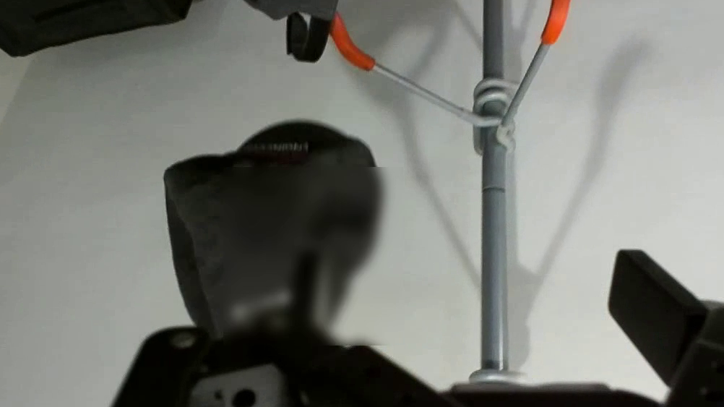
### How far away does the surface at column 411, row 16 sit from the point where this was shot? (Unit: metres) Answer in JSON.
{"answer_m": 1.019}

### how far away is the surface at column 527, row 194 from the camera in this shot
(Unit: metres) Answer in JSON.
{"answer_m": 0.766}

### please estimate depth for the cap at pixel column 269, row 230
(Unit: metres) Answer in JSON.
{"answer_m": 0.291}

